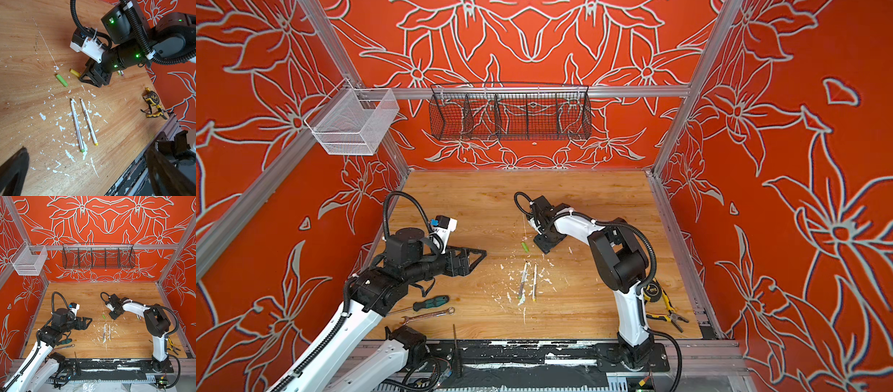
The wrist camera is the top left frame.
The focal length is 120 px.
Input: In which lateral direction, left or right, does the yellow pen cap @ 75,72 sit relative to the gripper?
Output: left
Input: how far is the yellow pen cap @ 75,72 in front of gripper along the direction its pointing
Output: 302 mm
